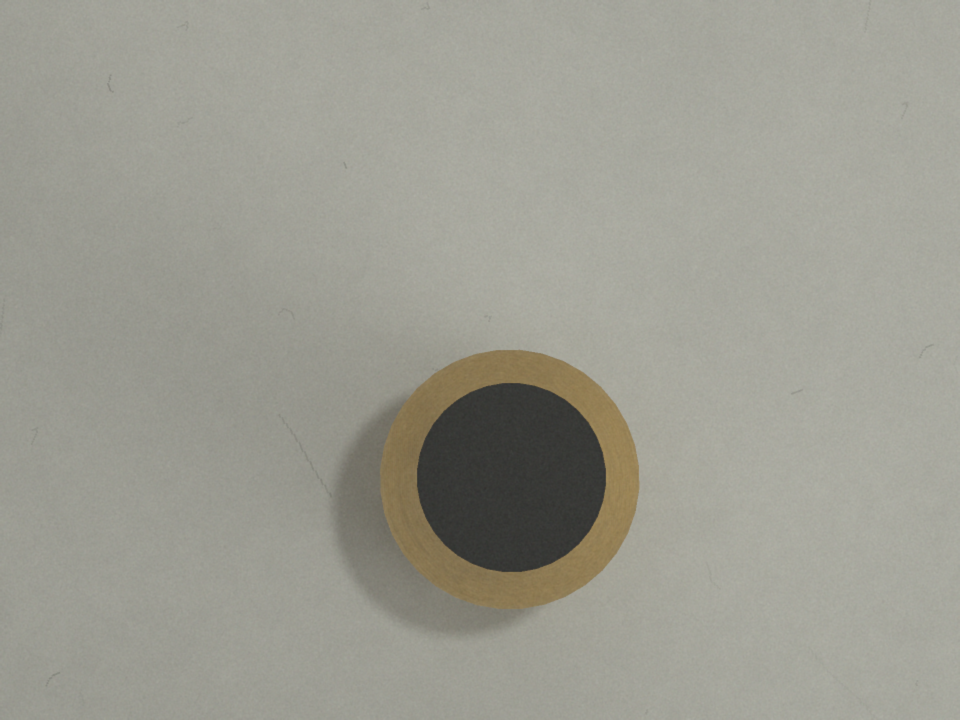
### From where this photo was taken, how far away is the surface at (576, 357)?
57.7 cm

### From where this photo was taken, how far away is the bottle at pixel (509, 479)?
45.9 cm

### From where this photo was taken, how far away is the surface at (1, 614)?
57.5 cm

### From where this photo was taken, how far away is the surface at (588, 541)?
48.0 cm

